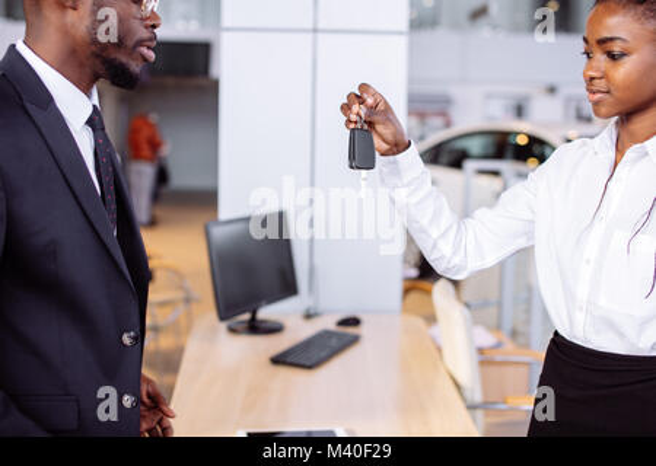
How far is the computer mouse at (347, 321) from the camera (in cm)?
276.2
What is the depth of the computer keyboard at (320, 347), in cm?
241.0
